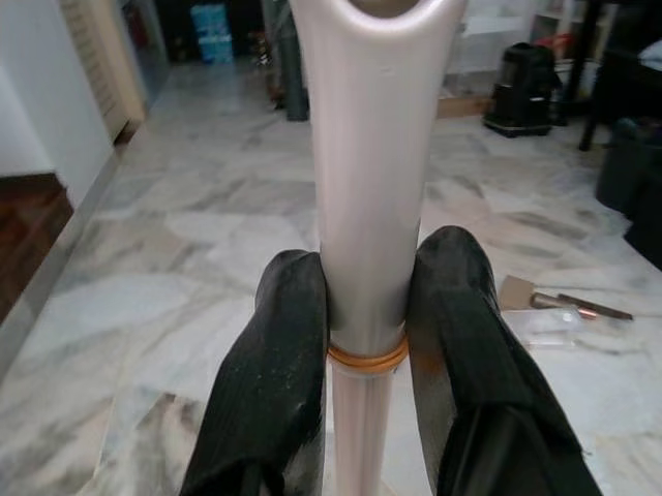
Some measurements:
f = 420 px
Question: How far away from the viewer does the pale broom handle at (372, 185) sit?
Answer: 7.1 cm

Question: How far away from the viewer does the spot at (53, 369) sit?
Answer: 105.5 cm

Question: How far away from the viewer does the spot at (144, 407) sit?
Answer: 96.1 cm

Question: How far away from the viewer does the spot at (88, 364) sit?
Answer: 106.3 cm

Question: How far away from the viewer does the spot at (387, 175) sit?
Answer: 7.0 cm

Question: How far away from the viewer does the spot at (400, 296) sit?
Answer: 9.1 cm

